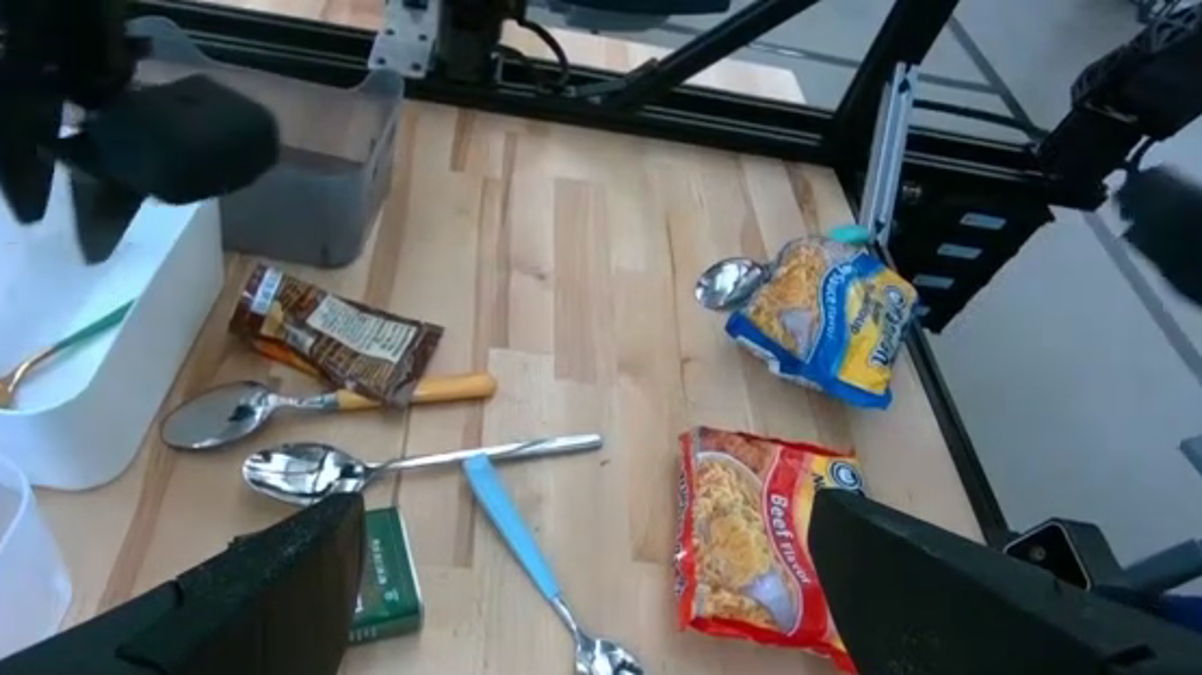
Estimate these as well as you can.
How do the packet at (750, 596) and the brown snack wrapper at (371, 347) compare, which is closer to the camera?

the packet

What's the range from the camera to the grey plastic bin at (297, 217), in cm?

around 45.0 cm

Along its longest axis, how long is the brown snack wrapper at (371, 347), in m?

around 0.115 m

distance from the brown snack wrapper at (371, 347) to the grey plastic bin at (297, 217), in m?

around 0.099 m

